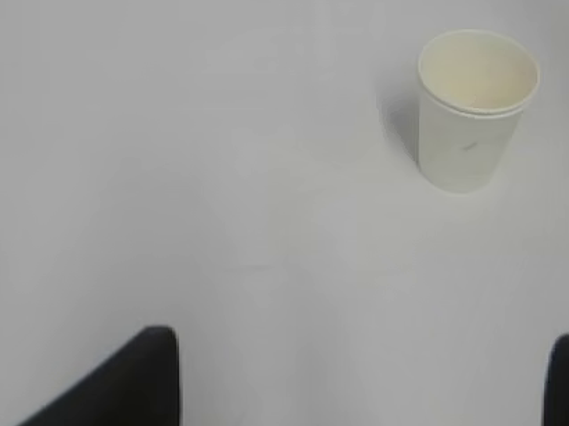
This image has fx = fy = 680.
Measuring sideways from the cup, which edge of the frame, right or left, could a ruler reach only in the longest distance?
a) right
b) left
b)
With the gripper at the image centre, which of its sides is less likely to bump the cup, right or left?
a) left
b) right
a)
